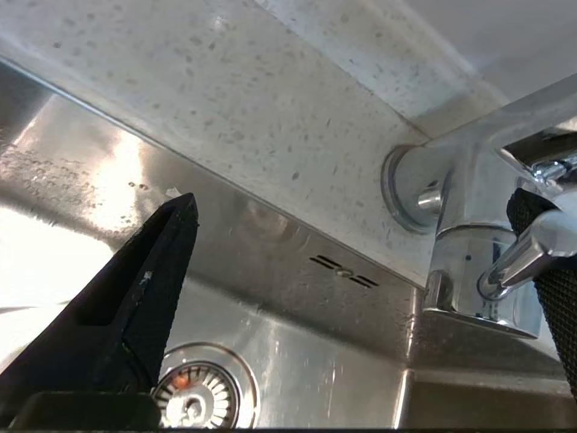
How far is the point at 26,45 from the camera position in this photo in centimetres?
16.1

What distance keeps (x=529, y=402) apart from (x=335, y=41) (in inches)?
13.43

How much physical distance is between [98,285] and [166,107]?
120 millimetres

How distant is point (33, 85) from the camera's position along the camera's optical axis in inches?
6.60

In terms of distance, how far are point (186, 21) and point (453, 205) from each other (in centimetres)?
15.6

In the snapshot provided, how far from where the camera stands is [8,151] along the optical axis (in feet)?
0.787

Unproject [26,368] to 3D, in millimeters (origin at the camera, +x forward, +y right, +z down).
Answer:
(65, -42, 24)

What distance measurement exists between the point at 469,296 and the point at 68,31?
0.640ft

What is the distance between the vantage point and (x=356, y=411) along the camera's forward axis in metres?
0.431

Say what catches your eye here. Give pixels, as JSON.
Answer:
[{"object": "thin side lever", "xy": [528, 252]}]

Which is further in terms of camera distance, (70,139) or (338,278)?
(338,278)

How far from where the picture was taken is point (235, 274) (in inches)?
13.20

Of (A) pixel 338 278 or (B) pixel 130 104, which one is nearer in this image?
(B) pixel 130 104

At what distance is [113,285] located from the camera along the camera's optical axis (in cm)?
8.2

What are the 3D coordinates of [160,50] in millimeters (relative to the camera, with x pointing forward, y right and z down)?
(186, -59, -77)

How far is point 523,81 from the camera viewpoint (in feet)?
0.676

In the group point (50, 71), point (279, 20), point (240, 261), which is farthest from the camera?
point (240, 261)

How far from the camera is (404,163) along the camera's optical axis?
0.750 ft
